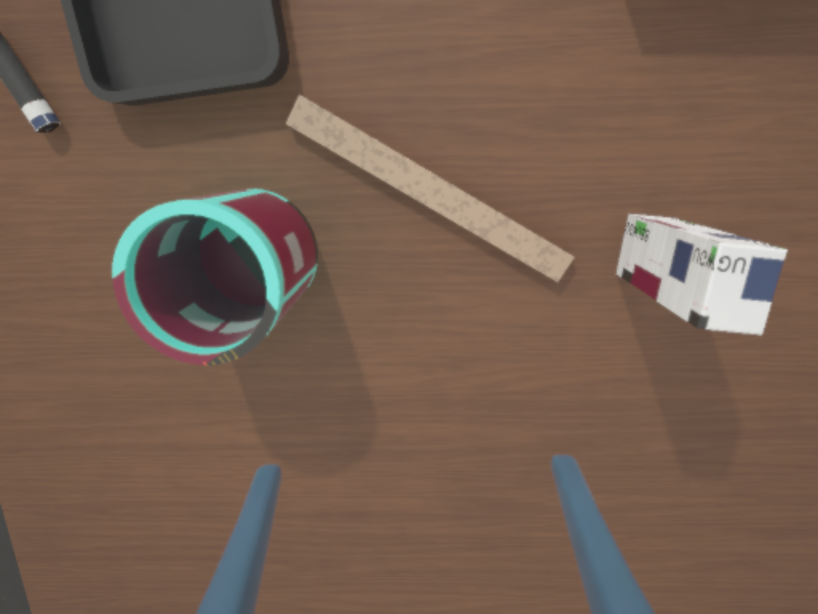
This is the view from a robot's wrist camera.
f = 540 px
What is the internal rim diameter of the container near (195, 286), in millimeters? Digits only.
51

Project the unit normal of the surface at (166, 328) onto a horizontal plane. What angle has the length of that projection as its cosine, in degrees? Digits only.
0

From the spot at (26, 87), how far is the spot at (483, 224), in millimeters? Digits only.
209

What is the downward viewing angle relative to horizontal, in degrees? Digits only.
74

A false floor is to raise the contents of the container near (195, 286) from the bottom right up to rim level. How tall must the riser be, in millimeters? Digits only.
63

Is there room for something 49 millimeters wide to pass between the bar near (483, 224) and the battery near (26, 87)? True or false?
true

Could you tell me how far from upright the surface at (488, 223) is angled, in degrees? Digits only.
90

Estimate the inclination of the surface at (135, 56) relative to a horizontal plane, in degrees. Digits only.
0

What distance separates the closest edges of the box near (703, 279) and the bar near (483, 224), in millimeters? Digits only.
22

